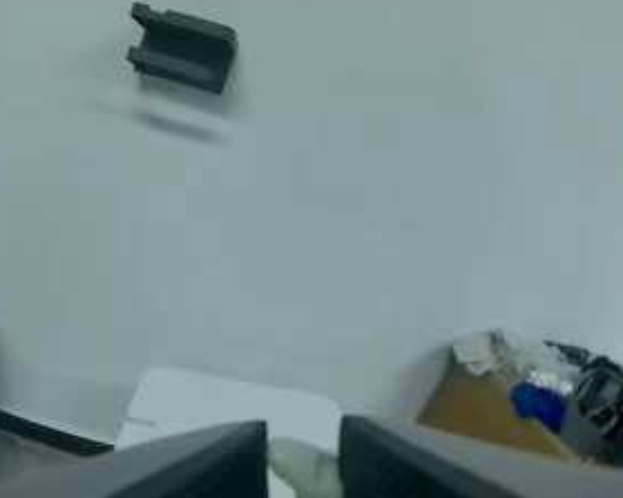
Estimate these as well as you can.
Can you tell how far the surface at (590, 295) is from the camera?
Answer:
About 85.9 centimeters
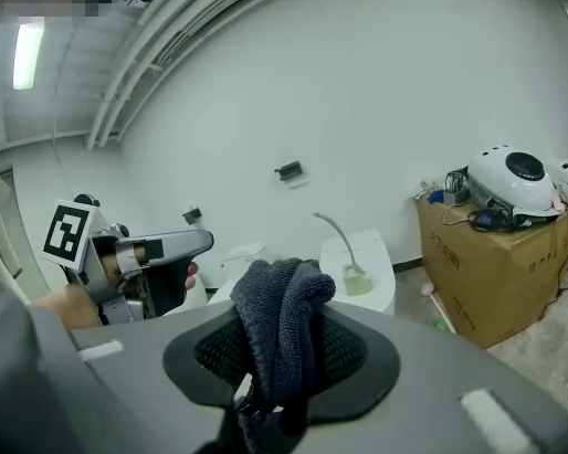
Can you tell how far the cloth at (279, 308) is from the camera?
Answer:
About 8.8 centimeters
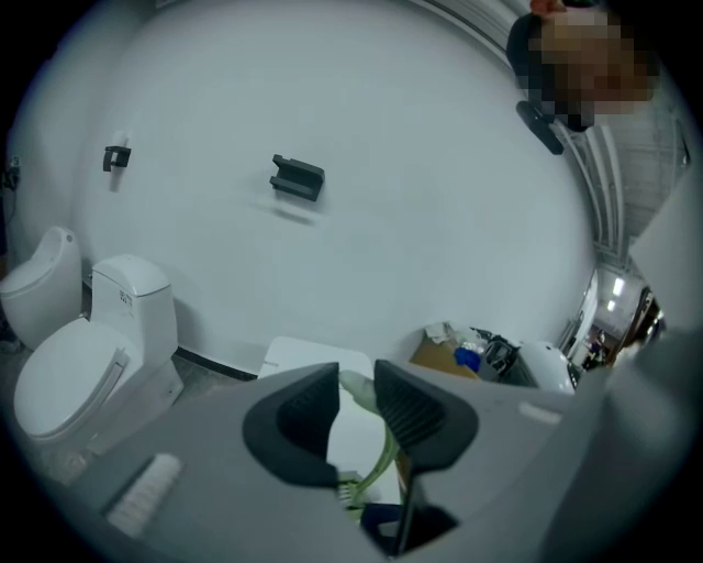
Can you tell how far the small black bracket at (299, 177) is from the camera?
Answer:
About 51.0 centimeters
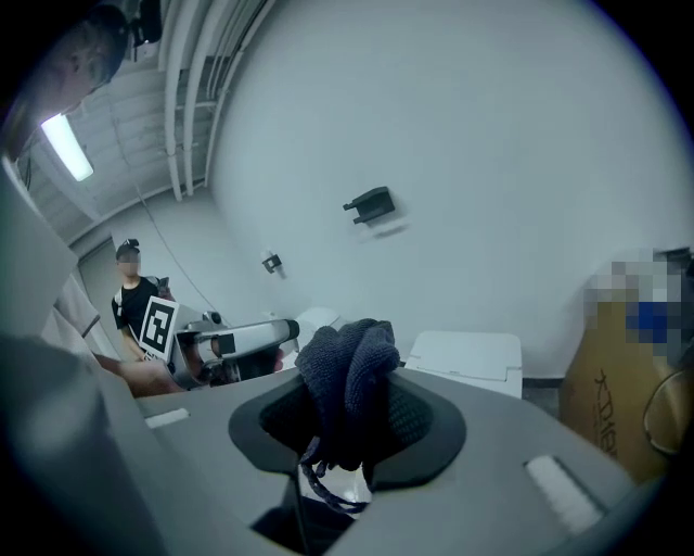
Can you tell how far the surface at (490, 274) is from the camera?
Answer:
About 49.7 centimeters
